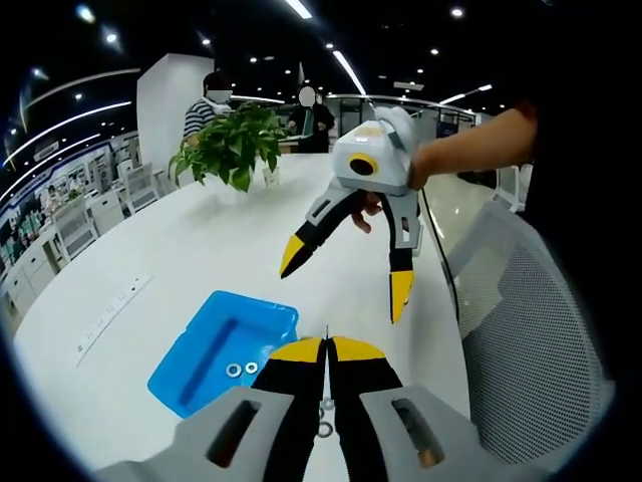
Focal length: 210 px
What's the distance to the container at (262, 316) from the camera position?
24.6 cm

Does pixel (206, 155) lie farther from the camera than the table at (202, 252)? Write 1 for yes and 0 for no.
1

How far is pixel (493, 252) from me, looking through this camera?
28.7 cm

Is the distance from the camera to pixel (392, 270) greater than the distance to the plant at (232, 141)? Write 1 for yes and 0 for no.
0

What's the camera's distance to pixel (424, 278)?
34.4 cm

What distance separates pixel (425, 234) from the camera?
47.7 cm

